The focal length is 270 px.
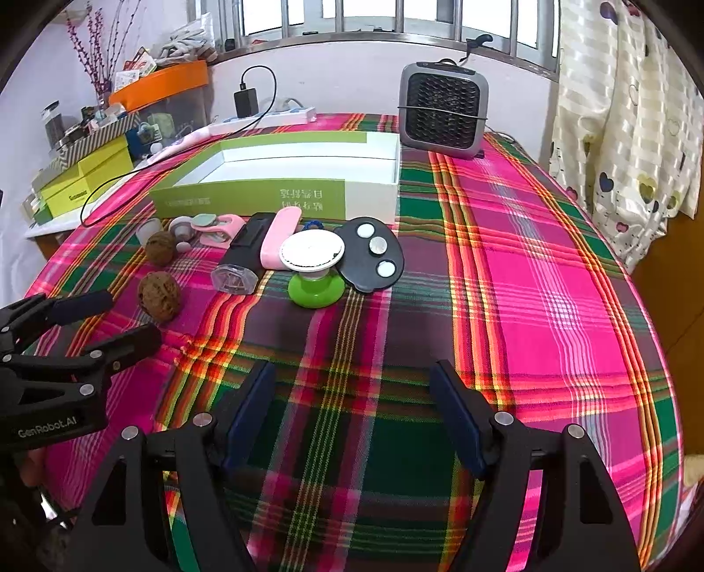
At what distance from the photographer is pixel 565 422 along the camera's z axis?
94 millimetres

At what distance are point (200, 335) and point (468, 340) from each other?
14.8 cm

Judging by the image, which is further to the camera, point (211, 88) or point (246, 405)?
point (211, 88)

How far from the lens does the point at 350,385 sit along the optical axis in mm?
119

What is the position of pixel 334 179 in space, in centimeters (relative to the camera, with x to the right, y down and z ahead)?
(-1.1, -8.1, 17.9)

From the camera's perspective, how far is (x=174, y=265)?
0.586 ft

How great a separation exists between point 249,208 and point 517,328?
216 millimetres

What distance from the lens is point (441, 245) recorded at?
185mm

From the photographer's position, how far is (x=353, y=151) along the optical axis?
29.2 cm

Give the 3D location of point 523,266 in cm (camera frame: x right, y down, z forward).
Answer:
(12.9, -2.1, 17.1)

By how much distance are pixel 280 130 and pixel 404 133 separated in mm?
253

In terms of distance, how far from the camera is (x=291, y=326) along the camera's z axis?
0.14 meters

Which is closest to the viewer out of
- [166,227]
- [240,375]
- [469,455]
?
[469,455]

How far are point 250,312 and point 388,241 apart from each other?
3.51 inches

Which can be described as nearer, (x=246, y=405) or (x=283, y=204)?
(x=246, y=405)

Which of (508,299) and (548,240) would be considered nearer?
(508,299)

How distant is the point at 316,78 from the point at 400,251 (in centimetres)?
62.5

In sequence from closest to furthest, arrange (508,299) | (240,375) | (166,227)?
(240,375) < (508,299) < (166,227)

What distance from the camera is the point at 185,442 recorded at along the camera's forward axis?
0.190 ft

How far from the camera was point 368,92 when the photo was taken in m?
0.52

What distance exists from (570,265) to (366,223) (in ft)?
0.58

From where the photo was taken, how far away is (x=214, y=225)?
0.593 ft

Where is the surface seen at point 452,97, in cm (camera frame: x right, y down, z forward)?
(12.7, -24.5, 25.2)
